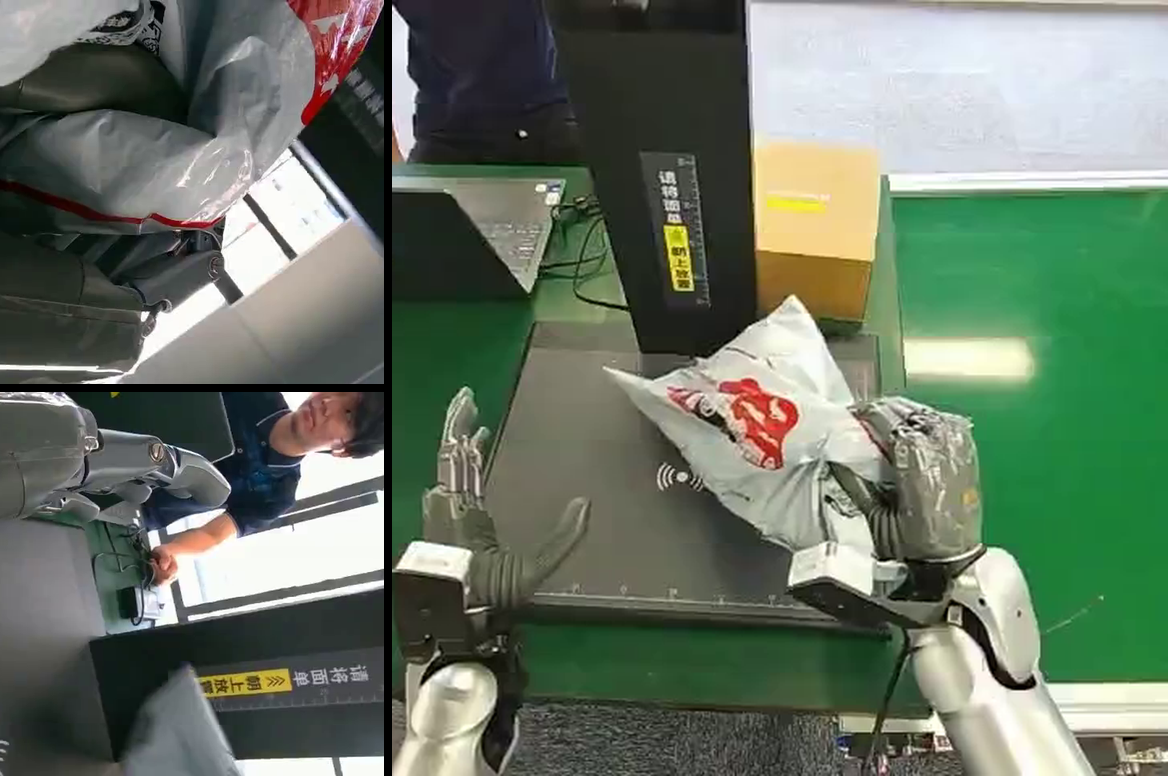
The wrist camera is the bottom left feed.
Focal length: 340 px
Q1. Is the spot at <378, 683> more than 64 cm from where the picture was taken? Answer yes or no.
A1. no

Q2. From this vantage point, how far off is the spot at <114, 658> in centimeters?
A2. 38.6

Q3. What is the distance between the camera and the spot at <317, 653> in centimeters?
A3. 33.5

